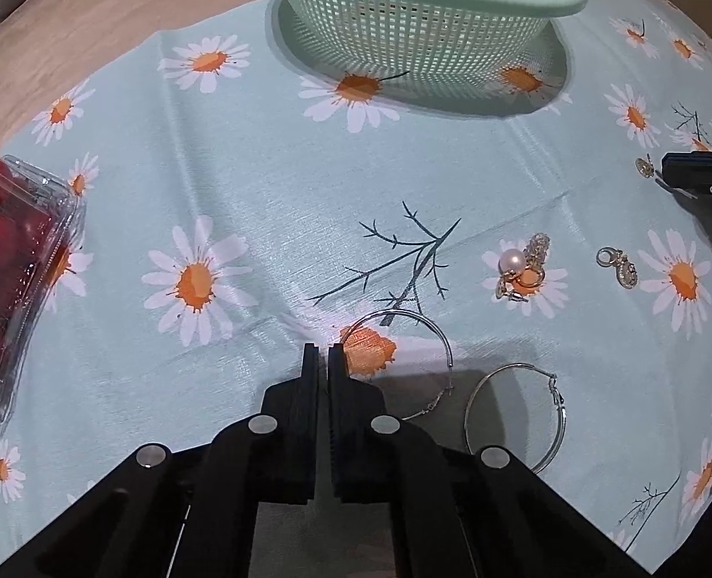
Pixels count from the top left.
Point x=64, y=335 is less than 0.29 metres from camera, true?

yes

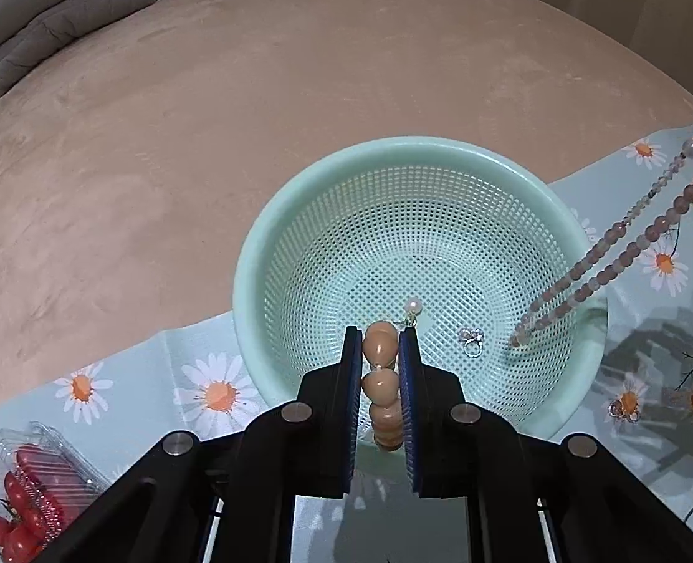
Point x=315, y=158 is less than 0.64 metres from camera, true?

yes

